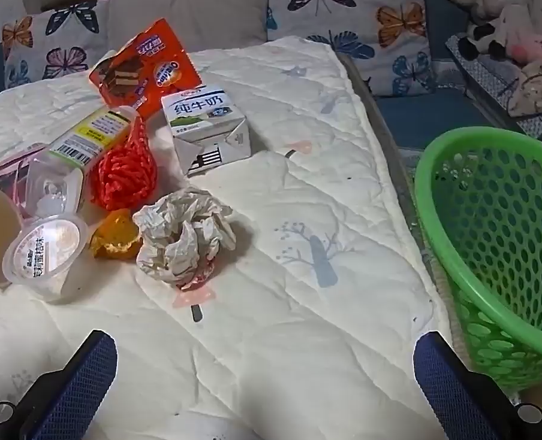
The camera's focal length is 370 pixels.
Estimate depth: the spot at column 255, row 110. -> ~41.2 cm
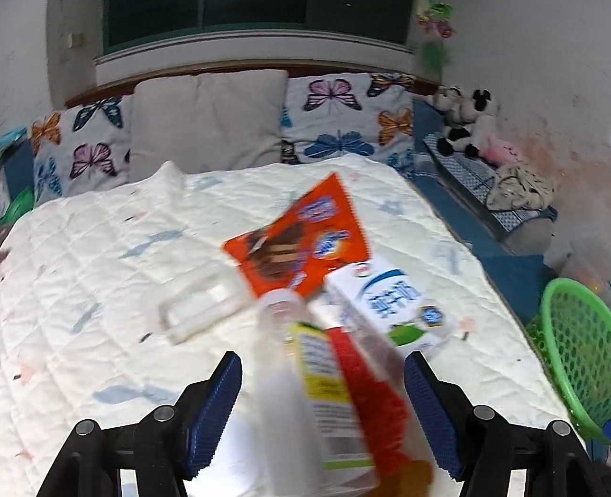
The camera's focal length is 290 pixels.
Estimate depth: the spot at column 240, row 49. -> ~143.7 cm
